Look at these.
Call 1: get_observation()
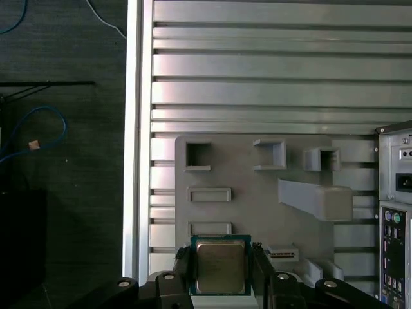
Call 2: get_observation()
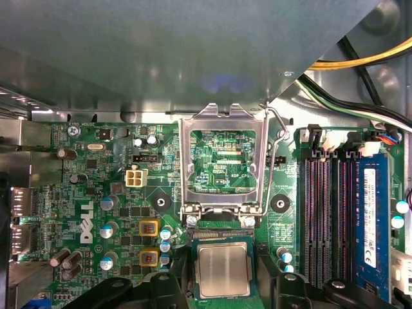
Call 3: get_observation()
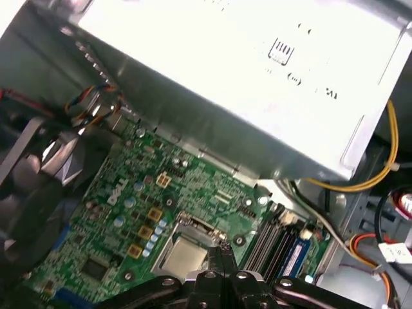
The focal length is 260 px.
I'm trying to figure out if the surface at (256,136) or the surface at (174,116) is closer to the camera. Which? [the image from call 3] the surface at (256,136)
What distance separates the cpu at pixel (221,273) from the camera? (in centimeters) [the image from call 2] That's 15.1 cm.
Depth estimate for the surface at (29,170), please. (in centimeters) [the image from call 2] Depth: 13.1 cm.
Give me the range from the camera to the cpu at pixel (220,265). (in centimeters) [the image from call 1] Close to 14.9 cm.
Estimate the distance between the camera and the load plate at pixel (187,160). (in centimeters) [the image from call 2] That's 15.3 cm.
